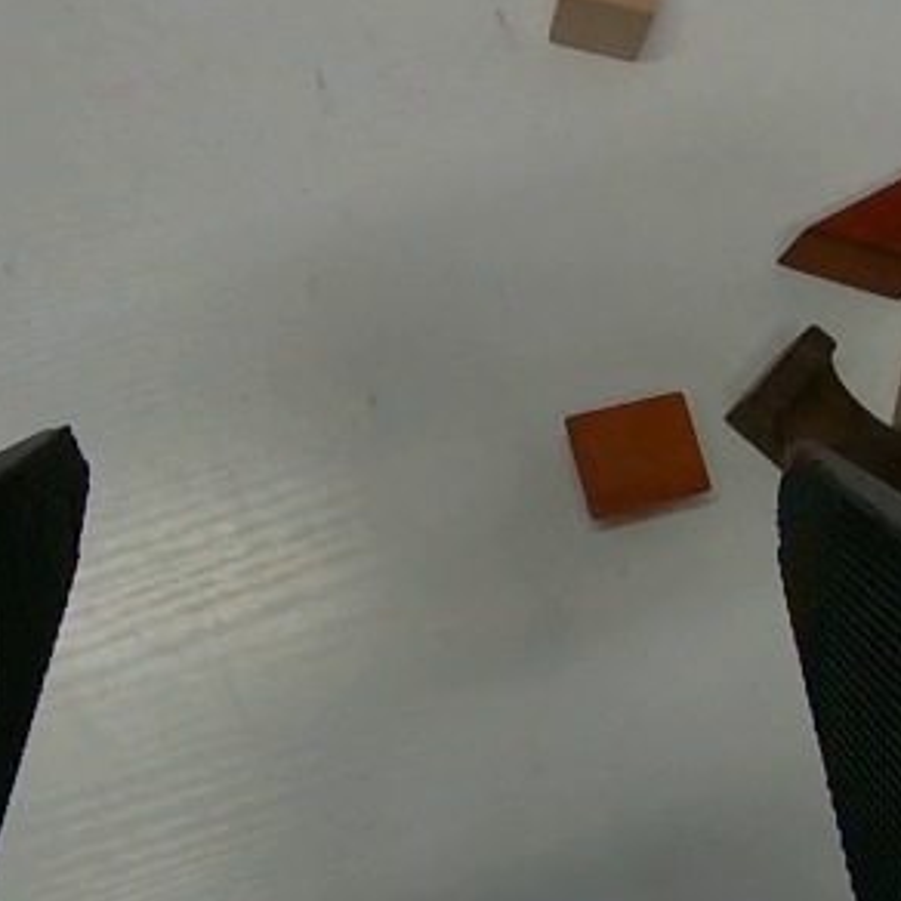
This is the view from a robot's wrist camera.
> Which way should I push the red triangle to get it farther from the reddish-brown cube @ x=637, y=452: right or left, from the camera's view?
right
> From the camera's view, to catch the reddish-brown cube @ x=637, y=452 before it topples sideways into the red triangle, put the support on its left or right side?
right
